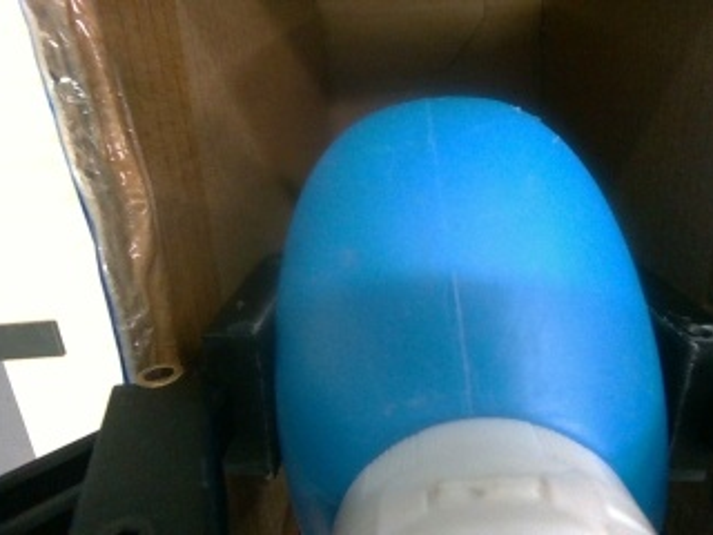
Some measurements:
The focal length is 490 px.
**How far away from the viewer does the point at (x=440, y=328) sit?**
2.5 in

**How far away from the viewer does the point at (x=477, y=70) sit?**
7.8 in

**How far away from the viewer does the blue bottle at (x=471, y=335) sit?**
2.5 in

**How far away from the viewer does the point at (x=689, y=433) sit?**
2.9 in

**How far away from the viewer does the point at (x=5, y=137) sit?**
10.1 in

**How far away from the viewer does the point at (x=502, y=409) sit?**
2.4 in

